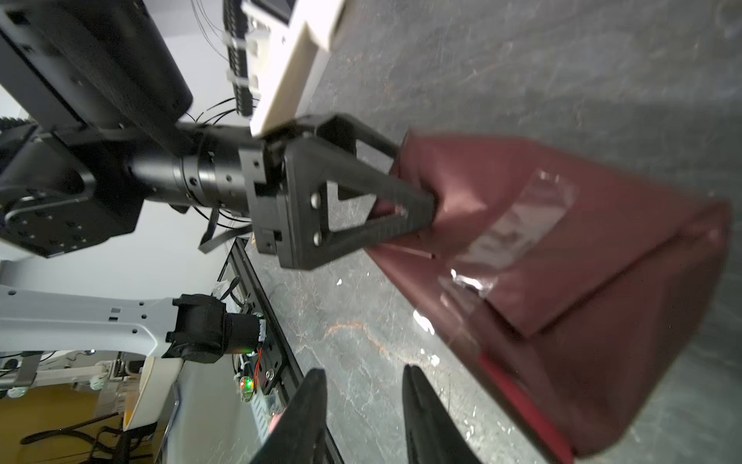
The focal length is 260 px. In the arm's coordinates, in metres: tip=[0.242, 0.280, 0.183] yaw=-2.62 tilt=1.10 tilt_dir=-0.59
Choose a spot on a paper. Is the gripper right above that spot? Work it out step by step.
Paper: pixel (582, 241)
Spot straight below the gripper: (502, 376)
Gap right in the picture ~ 0.074 m
Gap up in the picture ~ 0.041 m
Picture right, in the arm's axes = (cos(yaw), sin(yaw)) = (cos(-2.62), sin(-2.62)) = (-0.867, -0.498)
Picture up, in the arm's axes = (-sin(yaw), cos(yaw)) = (0.498, -0.867)
Move = gap right * picture right + gap up * picture up = 0.074 * (-0.867, -0.498) + 0.041 * (0.498, -0.867) = (-0.044, -0.072) m
Goal = tip + move = (0.242, 0.280) + (-0.044, -0.072) = (0.198, 0.208) m
Length of the move = sqrt((-0.044)**2 + (-0.072)**2) = 0.084 m
Lined up (within 0.02 m)? 0.084 >= 0.02, so no
